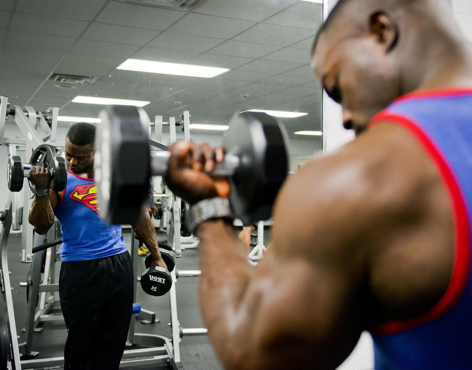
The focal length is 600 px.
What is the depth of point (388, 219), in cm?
77.3
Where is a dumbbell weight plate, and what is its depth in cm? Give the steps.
Position in the image: (122, 163)
Edges: (120, 223), (124, 105)
Size in pixels = √((124 - 120)² + (223 - 105)²) = 118 px
Actual size ≈ 17.8 cm
Distance = focal length · actual size / size in pixels = 600 · 17.8 / 118 = 90.5 cm
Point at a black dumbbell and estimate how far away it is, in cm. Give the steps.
Position in the image: (239, 163)
Edges: (94, 163), (287, 163)
Size in pixels = 287 - 94 = 193 px
Actual size ≈ 31.0 cm
Distance = focal length · actual size / size in pixels = 600 · 31.0 / 193 = 96.4 cm
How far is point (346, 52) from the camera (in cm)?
95.2
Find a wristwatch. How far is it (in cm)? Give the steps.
Position in the image: (208, 211)
Edges: (185, 220), (229, 204)
Size in pixels = √((229 - 185)² + (220 - 204)²) = 47 px
Actual size ≈ 7.5 cm
Distance = focal length · actual size / size in pixels = 600 · 7.5 / 47 = 95.7 cm
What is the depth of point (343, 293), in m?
0.801
